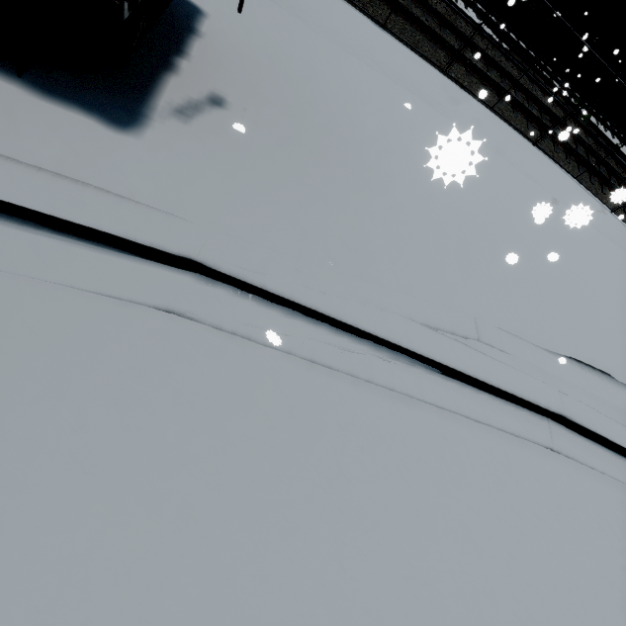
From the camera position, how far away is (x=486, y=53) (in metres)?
10.4

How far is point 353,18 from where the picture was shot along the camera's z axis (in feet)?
23.3

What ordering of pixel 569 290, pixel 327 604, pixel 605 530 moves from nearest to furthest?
pixel 327 604 < pixel 605 530 < pixel 569 290

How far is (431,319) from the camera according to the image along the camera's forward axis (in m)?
3.58

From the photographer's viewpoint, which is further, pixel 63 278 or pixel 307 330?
pixel 307 330

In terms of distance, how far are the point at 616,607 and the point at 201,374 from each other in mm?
5114

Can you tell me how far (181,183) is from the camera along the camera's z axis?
9.29ft

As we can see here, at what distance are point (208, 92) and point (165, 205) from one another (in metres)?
1.75

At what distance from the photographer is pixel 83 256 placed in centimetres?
237

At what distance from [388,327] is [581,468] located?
3.54 m

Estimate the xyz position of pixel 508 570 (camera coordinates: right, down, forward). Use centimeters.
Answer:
(187, 246, 302)

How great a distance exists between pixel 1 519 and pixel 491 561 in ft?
12.5

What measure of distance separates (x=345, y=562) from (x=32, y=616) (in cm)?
188

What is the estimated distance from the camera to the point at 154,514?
199 cm

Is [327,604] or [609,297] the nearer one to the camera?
[327,604]

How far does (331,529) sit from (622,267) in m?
9.99

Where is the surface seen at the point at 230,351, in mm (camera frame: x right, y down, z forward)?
(-692, 327, 2664)

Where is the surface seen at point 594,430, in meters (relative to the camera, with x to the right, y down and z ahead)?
(3.78, 1.58, 4.25)

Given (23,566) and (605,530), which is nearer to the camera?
(23,566)

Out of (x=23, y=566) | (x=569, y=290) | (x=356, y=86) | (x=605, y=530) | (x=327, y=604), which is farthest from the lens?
(x=569, y=290)

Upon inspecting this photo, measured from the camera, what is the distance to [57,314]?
2.21 m

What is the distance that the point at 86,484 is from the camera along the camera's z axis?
190 centimetres

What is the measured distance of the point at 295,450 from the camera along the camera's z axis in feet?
8.40
